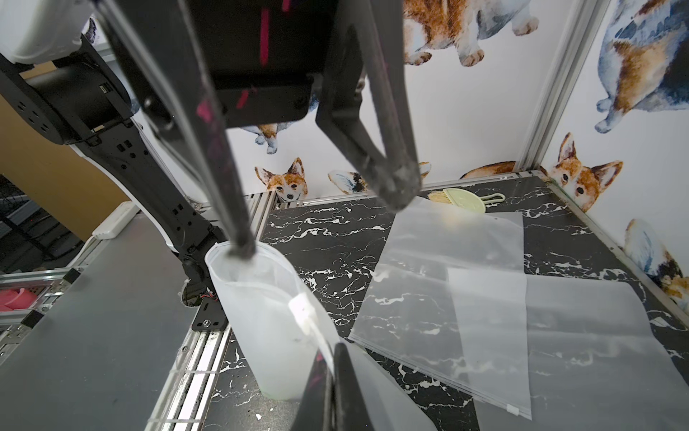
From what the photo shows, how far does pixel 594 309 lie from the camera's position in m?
0.37

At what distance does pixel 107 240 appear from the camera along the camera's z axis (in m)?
0.75

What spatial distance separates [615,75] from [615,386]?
469 millimetres

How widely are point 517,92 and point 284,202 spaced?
0.65 meters

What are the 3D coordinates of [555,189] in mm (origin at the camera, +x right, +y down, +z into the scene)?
(521, -64, 566)

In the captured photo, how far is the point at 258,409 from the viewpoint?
36.5cm

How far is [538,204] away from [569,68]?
261 millimetres

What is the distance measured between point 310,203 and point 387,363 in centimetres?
45.0

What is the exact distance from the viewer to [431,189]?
2.145ft

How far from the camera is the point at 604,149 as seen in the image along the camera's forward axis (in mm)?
458

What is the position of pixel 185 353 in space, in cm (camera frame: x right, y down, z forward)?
(-27.5, 23.3, 44.6)

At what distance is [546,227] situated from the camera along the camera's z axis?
49.1cm

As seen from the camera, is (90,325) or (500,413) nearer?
(500,413)

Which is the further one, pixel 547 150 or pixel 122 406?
pixel 547 150

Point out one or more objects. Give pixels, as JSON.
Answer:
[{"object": "white slider", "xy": [301, 306]}]

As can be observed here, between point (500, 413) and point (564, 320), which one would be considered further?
point (564, 320)

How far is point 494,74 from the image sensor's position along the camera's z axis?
1.721 feet

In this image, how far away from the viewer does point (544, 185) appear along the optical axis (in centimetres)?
56.7
